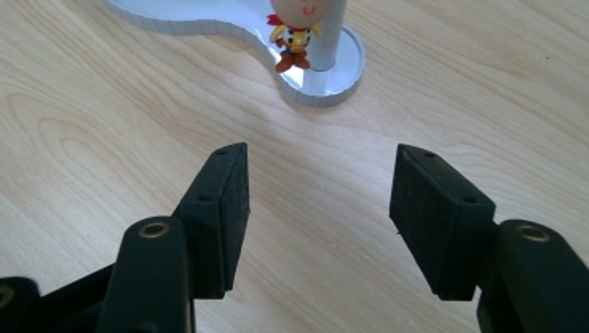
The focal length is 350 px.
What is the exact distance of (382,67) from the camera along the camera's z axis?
0.238 metres

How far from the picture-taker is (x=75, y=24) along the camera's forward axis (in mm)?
242

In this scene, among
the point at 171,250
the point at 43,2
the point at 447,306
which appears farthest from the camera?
the point at 43,2

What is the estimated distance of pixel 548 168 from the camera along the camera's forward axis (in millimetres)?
221

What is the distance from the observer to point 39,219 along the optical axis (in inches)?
8.11

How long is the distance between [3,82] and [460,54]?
313mm

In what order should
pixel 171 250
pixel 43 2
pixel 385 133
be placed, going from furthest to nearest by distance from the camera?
pixel 43 2 → pixel 385 133 → pixel 171 250

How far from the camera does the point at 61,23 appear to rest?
0.795 feet

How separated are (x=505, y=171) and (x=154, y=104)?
0.757 feet

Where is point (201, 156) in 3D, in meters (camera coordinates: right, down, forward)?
(-0.058, -0.006, 0.218)

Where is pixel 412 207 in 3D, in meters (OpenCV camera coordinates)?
(0.032, 0.011, 0.095)

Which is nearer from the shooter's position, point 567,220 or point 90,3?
point 567,220

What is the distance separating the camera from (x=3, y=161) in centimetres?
21.5

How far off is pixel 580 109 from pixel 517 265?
237mm

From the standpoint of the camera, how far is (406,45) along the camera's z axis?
9.57 inches

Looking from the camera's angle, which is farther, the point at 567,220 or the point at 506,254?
the point at 567,220

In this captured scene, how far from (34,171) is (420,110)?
249 millimetres

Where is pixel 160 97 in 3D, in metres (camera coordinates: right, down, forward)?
(-0.089, -0.046, 0.228)

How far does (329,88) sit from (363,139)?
3.9 cm

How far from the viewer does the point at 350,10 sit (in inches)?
9.84

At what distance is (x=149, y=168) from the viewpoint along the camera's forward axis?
0.707 ft

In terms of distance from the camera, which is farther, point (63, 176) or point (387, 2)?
point (387, 2)

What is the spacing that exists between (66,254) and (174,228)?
17.4 centimetres
